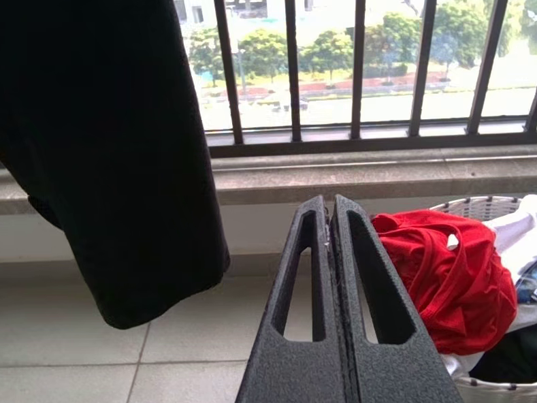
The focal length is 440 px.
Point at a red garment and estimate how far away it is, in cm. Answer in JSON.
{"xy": [456, 280], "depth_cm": 53.8}
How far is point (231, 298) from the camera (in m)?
1.08
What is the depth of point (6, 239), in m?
1.05
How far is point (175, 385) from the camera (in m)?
0.92
